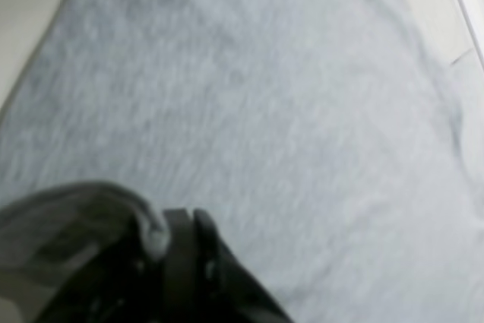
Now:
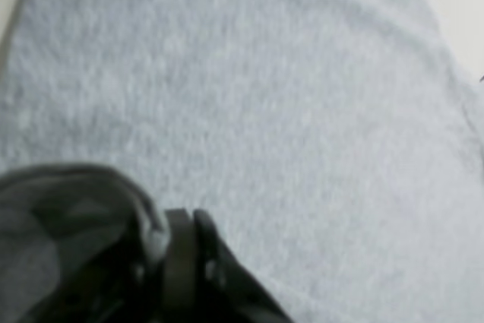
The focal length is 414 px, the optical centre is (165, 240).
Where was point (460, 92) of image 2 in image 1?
[430, 65]
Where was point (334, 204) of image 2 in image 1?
[330, 122]
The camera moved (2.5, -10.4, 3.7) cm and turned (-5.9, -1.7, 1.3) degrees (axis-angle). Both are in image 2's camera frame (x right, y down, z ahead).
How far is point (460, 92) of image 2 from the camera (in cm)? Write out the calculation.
Same point in image 1: (430, 65)
Lens distortion: small
With the camera's turn undone = (430, 65) rotated by (5.9, 1.7, -1.3) degrees = (457, 1)
Parallax in y = 1 - 92 = -91 px
Pixels from centre = 1 - 240 = -239 px
Depth = (focal length * move down - pixels from centre * move ahead) / parallax = (414 * (-10.4) - (-239) * 3.7) / (-91) = (-4305.6 - (-884.3)) / (-91) = -3421.3 / (-91) = 37.6 cm
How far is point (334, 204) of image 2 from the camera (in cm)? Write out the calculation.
Same point in image 1: (330, 122)
Lens distortion: small
With the camera's turn undone = (330, 122) rotated by (5.9, 1.7, -1.3) degrees = (347, 68)
Parallax in y = 68 - 204 = -136 px
Pixels from centre = 68 - 240 = -172 px
Depth = (focal length * move down - pixels from centre * move ahead) / parallax = (414 * (-10.4) - (-172) * 3.7) / (-136) = (-4305.6 - (-636.4)) / (-136) = -3669.2 / (-136) = 27.0 cm
